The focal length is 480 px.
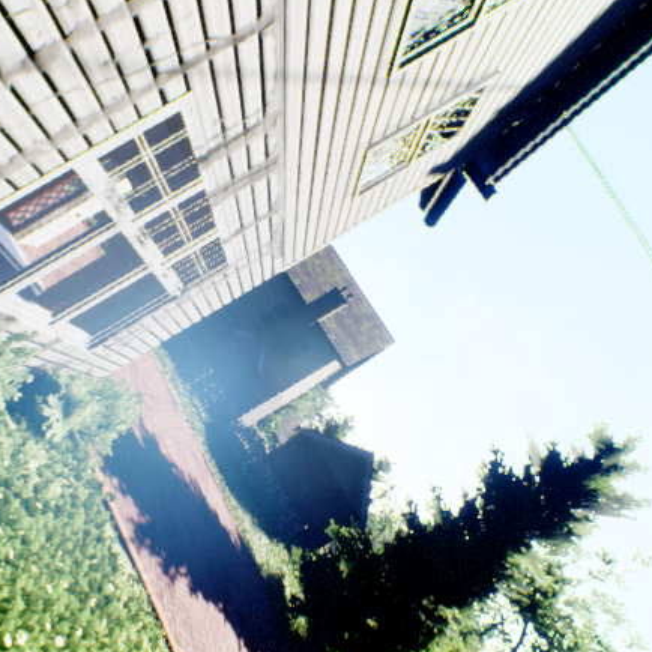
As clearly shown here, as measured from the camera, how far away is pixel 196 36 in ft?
8.75

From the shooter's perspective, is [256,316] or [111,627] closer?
[111,627]

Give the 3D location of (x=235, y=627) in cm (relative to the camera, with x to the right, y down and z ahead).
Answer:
(-203, 675, 991)

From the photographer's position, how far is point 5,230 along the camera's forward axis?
7.82 meters

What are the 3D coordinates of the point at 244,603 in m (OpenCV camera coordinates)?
(-2.17, 7.34, 11.79)

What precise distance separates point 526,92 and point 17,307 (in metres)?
6.31

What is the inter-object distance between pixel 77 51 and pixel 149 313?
3492mm

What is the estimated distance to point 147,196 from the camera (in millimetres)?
8089

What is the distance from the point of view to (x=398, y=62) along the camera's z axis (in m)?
4.06

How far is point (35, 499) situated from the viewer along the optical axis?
3.45 metres

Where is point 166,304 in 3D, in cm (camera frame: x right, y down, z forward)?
(-190, -24, 550)

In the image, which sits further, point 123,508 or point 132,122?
point 123,508

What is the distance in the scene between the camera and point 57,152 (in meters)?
2.68

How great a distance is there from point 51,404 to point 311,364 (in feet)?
65.9

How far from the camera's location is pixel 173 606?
704 centimetres

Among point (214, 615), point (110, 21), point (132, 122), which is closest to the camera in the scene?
point (110, 21)

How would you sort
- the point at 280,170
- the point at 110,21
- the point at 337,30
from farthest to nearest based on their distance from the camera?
the point at 280,170 > the point at 337,30 > the point at 110,21

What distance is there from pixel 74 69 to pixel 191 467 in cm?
1267

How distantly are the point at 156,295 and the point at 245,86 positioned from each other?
117 inches

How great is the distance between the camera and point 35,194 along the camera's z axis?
3.28 meters

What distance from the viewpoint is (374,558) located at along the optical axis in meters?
16.3

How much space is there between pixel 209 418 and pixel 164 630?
14762 mm

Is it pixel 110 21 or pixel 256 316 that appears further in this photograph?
pixel 256 316
